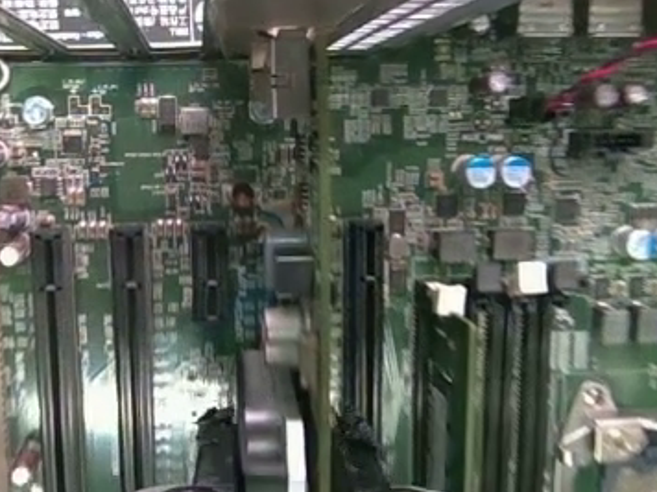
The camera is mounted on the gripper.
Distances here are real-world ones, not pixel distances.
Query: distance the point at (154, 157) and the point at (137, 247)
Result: about 2.4 centimetres
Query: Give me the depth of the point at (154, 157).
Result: about 18.5 centimetres
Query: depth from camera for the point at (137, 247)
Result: about 18.4 centimetres
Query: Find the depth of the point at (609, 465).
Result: about 21.8 centimetres
